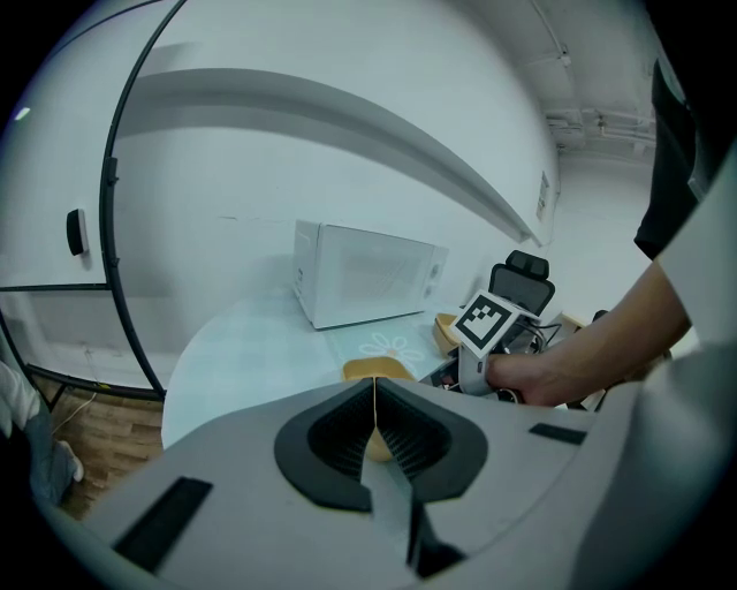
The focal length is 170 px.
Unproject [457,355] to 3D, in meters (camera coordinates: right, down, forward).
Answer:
(0.105, 0.074, 0.190)

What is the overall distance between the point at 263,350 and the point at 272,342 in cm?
3.1

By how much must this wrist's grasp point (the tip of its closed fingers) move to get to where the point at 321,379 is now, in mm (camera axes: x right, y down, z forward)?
(-96, 103, 181)

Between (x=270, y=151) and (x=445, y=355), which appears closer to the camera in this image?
(x=445, y=355)

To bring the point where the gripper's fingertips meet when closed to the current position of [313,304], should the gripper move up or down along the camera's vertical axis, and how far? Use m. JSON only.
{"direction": "up", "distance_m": 0.028}

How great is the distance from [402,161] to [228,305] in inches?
41.35

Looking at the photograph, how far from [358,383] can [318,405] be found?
0.032 meters

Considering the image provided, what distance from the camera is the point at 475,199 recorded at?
1060mm

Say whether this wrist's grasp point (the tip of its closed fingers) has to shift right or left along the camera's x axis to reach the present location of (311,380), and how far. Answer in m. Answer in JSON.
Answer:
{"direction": "left", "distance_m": 0.113}

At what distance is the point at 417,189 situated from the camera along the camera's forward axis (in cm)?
83.0

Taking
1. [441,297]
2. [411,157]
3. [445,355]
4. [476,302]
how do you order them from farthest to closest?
[441,297] → [411,157] → [445,355] → [476,302]

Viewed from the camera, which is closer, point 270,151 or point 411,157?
point 270,151

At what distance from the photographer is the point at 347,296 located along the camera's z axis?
1.376ft

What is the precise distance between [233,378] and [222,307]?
562 mm

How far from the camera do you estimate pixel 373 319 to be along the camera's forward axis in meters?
0.534

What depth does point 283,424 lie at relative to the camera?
0.056m

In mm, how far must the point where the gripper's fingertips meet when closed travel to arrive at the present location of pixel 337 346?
298

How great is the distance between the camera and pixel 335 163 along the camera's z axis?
61.3cm

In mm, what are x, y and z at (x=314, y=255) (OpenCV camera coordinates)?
(-119, -83, 358)

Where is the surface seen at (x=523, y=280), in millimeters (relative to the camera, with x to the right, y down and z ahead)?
(1181, -102, 1088)

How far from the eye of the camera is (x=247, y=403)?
0.675 feet

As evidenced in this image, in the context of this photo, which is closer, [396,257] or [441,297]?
[396,257]

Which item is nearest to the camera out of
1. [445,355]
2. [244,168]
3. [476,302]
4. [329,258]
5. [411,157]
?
[476,302]

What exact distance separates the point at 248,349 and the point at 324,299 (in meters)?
0.197

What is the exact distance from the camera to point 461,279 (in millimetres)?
1314

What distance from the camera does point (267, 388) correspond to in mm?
243

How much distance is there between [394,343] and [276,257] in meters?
0.574
